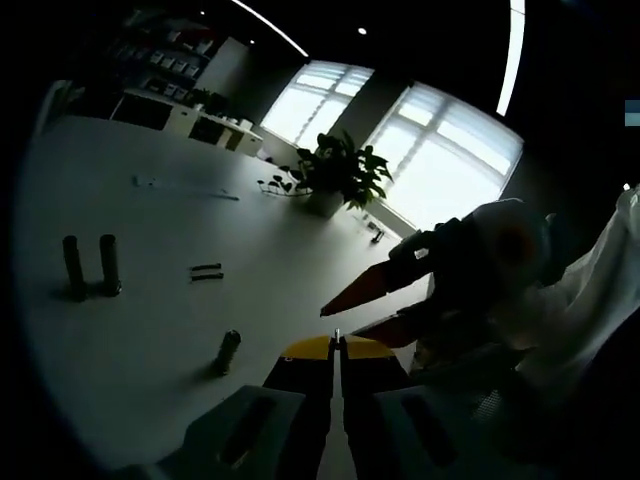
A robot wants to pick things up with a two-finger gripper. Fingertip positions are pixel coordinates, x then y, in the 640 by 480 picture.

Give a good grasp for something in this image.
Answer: [[207, 368], [243, 337]]

